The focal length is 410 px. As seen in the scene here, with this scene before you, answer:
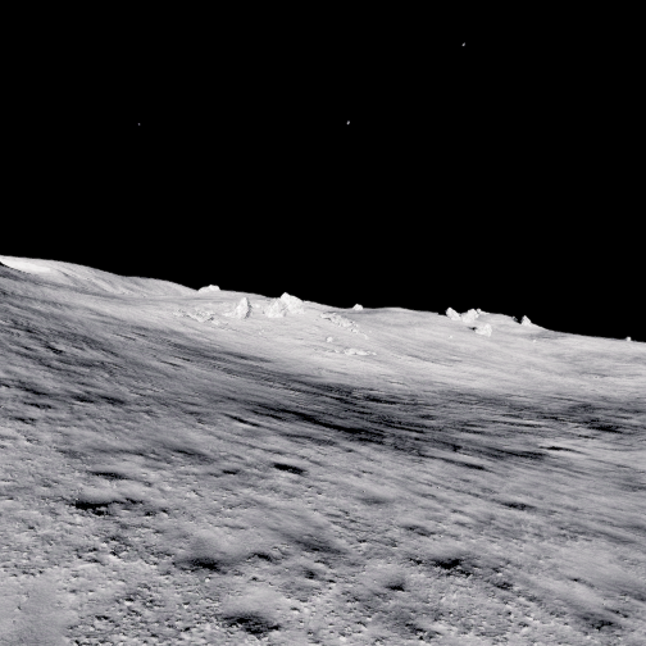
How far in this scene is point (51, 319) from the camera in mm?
24781

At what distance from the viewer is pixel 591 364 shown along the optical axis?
222 feet

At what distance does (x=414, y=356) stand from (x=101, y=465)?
140 feet

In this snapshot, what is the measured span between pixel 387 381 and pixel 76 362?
2271cm

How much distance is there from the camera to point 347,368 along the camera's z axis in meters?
35.8

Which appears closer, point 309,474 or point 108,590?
point 108,590

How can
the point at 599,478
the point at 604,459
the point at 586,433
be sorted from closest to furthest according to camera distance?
the point at 599,478, the point at 604,459, the point at 586,433

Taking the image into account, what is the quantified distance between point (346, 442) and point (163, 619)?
8520mm

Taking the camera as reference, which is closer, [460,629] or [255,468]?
[460,629]

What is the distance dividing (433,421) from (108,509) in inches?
640

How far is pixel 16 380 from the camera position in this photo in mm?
11923

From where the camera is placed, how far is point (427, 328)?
73.4 meters

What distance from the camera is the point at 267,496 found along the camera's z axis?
8.12 meters

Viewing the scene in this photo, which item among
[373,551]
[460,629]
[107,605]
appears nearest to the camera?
[107,605]

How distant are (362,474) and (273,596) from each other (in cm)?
515

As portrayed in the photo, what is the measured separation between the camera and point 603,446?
65.2ft

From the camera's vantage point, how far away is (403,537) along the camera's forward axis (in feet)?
25.0

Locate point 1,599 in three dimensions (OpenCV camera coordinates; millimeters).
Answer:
(-3387, 2924, 4599)

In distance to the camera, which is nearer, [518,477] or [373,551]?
[373,551]

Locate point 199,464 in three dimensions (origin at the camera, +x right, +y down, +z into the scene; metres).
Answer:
(-2.61, 3.01, 8.95)

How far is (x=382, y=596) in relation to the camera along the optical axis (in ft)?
19.2

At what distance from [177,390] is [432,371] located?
3210cm

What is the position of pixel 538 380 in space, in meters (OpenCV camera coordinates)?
(26.68, 7.08, 49.91)
